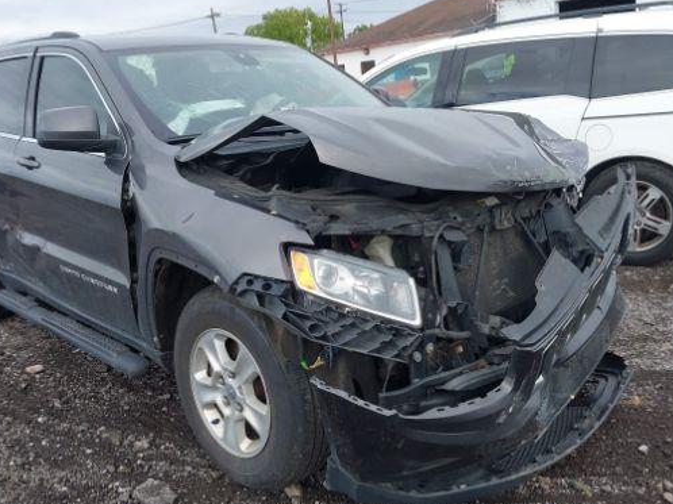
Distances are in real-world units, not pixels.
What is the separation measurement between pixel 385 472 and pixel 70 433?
1.85 meters

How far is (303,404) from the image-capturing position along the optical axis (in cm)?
246

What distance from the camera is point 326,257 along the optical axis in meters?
2.34

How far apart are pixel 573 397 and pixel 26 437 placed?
8.34 ft

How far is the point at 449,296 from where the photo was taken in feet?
7.92

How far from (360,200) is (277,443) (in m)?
0.94

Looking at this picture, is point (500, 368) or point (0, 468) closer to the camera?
point (500, 368)

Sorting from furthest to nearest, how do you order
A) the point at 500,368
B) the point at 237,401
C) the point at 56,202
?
1. the point at 56,202
2. the point at 237,401
3. the point at 500,368

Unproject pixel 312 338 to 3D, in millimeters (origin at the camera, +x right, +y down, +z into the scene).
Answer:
(-76, 277, 2274)

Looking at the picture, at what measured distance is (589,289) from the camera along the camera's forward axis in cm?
261

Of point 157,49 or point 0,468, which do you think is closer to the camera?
point 0,468

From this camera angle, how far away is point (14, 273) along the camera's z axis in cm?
439

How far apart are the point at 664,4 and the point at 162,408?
5149 mm

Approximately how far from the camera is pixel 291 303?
2349 mm

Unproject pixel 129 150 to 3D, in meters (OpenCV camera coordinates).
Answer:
(-0.92, -0.45, 3.12)

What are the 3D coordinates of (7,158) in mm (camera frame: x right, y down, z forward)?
(-1923, -545, 4092)

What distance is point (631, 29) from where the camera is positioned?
5577 millimetres

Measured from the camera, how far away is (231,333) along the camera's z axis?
264 centimetres

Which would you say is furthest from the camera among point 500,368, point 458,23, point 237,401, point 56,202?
point 458,23

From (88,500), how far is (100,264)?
1083mm

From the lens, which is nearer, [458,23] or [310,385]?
[310,385]

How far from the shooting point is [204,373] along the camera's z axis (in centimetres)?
292

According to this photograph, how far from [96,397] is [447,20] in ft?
117
